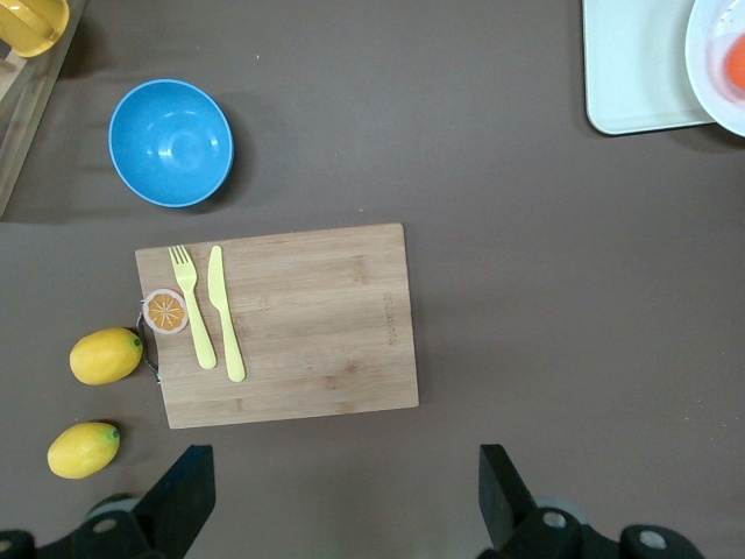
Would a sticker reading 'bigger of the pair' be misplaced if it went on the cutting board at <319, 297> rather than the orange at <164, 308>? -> no
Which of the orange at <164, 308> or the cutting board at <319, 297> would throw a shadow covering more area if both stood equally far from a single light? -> the cutting board
